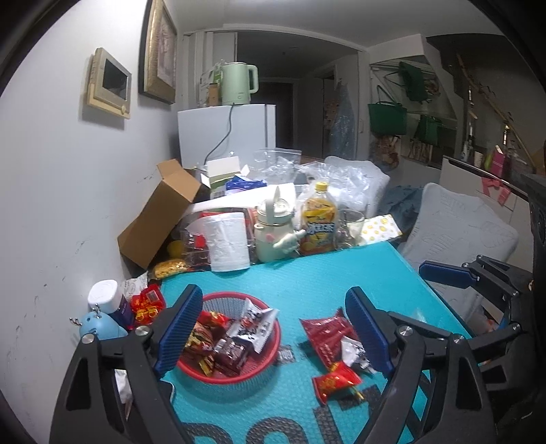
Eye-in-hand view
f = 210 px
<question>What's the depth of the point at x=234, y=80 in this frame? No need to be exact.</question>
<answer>about 0.86 meters</answer>
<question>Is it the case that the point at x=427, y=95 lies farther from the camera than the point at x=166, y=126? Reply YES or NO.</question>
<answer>YES</answer>
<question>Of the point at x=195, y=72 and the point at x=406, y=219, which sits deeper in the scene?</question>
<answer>the point at x=406, y=219</answer>
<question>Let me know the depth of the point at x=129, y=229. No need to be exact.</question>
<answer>about 0.49 meters</answer>
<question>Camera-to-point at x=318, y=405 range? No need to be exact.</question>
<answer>about 0.22 meters</answer>
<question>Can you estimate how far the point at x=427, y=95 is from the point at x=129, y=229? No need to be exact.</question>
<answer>about 2.85 meters</answer>
